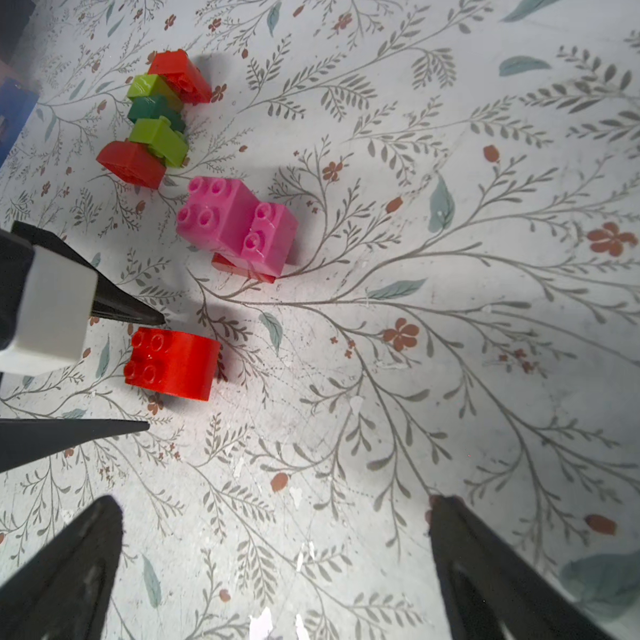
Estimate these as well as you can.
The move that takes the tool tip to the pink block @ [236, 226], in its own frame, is 2 centimetres left, 4 centimetres up and 12 centimetres forward.
